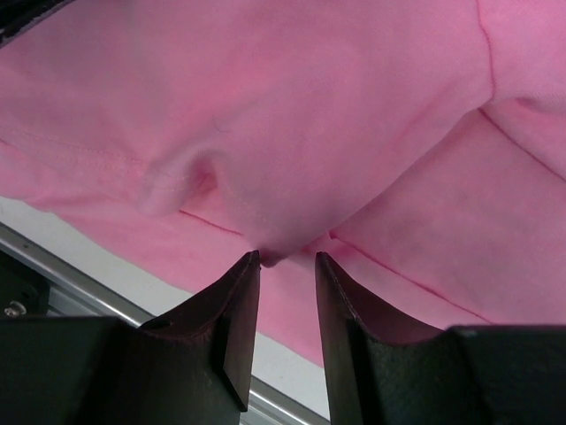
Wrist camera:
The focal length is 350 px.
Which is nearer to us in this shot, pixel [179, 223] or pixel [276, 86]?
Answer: pixel [276, 86]
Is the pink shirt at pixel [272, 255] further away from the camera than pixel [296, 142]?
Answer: yes
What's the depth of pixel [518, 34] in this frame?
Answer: about 0.096 metres
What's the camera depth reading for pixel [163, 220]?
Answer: about 0.181 metres
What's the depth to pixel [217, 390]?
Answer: about 0.067 metres
